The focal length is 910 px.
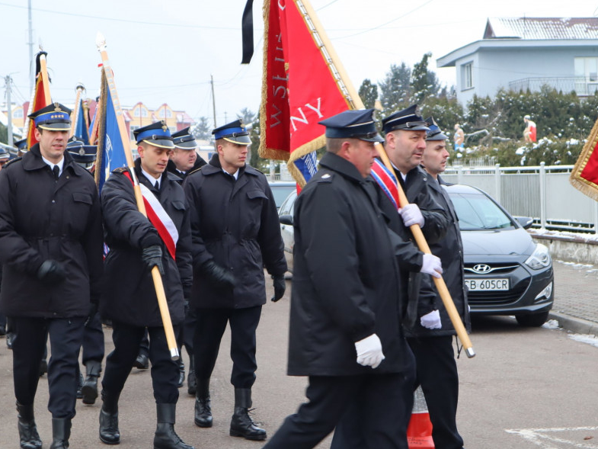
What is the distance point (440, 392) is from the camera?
519cm

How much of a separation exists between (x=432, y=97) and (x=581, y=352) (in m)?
39.8

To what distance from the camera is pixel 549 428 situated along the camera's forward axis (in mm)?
6162

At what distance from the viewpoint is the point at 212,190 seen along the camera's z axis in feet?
20.4

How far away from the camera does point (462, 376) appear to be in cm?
793

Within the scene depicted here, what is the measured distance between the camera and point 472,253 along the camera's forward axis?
10.3 m

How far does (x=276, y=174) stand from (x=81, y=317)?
1826 inches

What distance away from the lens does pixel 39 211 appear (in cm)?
536

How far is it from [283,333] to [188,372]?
291 centimetres

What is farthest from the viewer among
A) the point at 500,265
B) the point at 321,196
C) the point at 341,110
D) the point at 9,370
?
the point at 500,265

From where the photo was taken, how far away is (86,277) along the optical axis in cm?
551

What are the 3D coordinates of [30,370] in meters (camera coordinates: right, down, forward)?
(-1.63, 0.88, 5.47)

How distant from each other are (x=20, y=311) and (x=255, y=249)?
5.52 feet

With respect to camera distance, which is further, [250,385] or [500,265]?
[500,265]

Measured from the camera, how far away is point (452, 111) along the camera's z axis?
144 feet

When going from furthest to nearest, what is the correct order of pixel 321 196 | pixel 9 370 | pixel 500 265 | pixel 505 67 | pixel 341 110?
pixel 505 67 > pixel 500 265 > pixel 9 370 > pixel 341 110 > pixel 321 196

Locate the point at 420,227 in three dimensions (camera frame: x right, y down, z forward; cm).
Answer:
(67, 2, 497)

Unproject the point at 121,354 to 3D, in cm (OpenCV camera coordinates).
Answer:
(-112, 82, 570)

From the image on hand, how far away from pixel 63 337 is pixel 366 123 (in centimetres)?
233

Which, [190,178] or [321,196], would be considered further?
[190,178]

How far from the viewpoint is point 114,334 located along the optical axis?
5.72 metres

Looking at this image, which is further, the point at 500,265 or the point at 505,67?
the point at 505,67

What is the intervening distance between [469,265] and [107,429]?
5.45m
